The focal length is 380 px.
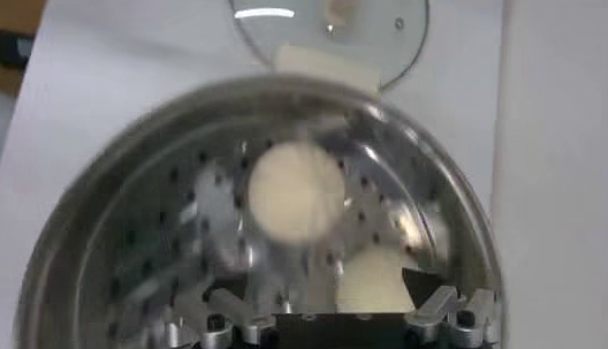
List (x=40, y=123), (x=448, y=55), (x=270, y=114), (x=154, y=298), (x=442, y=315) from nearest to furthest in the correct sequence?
(x=442, y=315), (x=154, y=298), (x=270, y=114), (x=40, y=123), (x=448, y=55)

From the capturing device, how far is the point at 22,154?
404mm

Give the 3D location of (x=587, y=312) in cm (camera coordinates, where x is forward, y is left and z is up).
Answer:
(48.6, -37.8, -18.4)

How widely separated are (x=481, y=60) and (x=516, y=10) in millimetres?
104

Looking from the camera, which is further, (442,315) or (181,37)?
(181,37)

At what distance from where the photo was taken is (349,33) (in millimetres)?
515

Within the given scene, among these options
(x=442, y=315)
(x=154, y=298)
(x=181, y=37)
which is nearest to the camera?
(x=442, y=315)

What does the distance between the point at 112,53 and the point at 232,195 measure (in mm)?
272

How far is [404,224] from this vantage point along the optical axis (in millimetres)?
317

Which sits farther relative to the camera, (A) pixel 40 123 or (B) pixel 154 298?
(A) pixel 40 123

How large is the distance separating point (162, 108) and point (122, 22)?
300 mm

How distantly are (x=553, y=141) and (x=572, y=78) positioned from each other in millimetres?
107

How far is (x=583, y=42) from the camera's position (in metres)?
0.569

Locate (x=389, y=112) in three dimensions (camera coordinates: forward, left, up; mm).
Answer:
(262, -59, 42)

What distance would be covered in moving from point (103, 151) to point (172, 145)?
0.073 m

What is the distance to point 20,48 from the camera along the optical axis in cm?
94.8

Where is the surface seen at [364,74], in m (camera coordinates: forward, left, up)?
(0.280, -0.044, 0.073)

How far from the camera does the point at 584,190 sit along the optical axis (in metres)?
0.521

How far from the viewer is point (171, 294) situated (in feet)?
0.890

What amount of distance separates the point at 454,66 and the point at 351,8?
0.173 meters

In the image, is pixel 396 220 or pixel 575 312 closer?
pixel 396 220

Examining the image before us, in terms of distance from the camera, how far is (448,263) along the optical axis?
11.47 inches

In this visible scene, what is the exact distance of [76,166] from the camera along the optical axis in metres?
0.413
